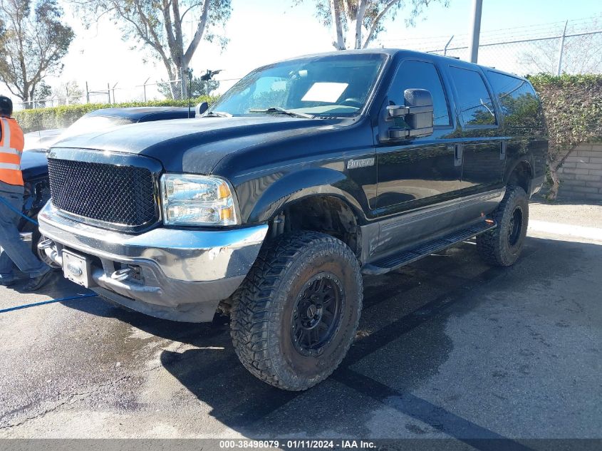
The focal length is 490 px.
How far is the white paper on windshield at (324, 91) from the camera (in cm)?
367.0
